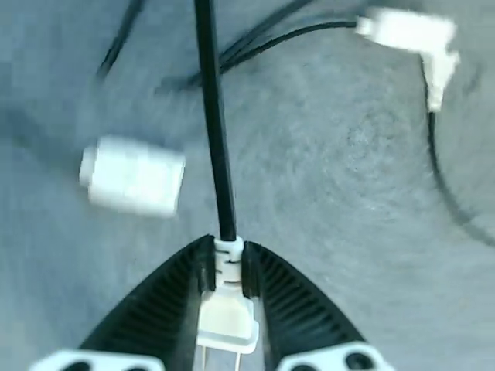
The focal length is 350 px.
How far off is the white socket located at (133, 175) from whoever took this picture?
9.0 inches
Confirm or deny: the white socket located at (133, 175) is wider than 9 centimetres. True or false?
False
